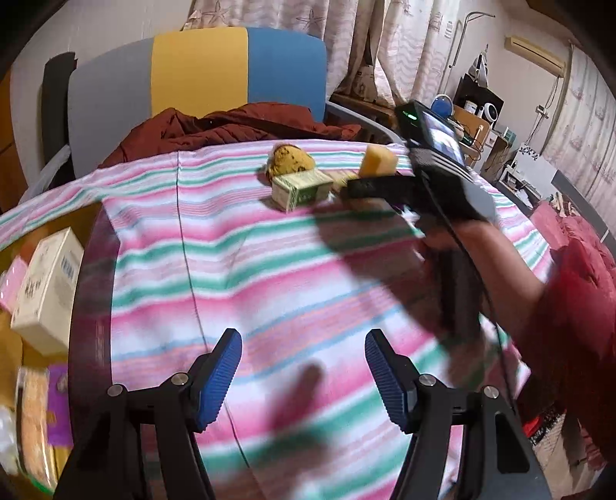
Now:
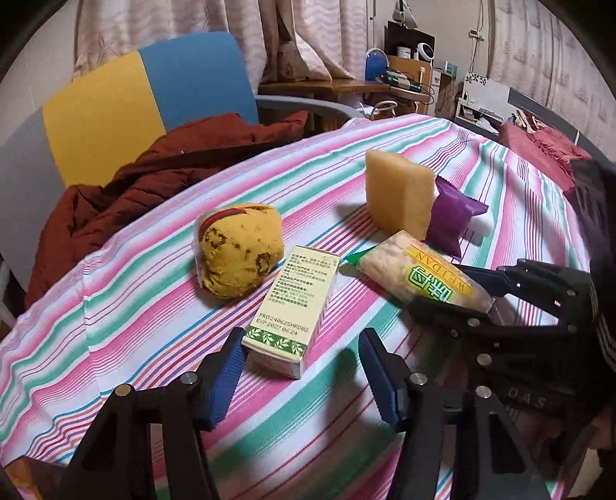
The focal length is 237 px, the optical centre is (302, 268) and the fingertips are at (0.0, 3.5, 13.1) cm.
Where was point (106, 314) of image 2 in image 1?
[195, 176]
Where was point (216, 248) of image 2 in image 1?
[283, 154]
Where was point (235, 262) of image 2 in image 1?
[289, 163]
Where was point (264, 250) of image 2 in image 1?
[303, 165]
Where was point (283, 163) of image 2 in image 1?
[326, 147]
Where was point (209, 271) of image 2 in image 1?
[274, 165]
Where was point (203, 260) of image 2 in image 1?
[272, 160]
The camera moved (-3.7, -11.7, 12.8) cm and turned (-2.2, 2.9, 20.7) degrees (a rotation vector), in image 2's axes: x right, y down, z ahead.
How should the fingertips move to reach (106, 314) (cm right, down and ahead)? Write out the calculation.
In image 1: (195, 176)
Lens distortion: too large to triangulate
Depth ≈ 15.0 cm
Right of the camera ≈ -17.0 cm
Down from the camera ≈ 4.0 cm
From the fingertips = (right, down, depth) − fingertips = (-17.0, 4.0, 15.0) − (0.0, 3.5, 13.1) = (-17.0, 0.5, 1.9) cm
Between the fingers? no
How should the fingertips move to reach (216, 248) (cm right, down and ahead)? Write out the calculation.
In image 1: (283, 154)
Lens distortion: too large to triangulate
Depth ≈ 13.0 cm
Right of the camera ≈ -4.9 cm
Down from the camera ≈ -1.2 cm
From the fingertips = (right, down, depth) − fingertips = (-4.9, -1.2, 13.0) − (0.0, 3.5, 13.1) = (-4.9, -4.7, -0.1) cm
Between the fingers? no
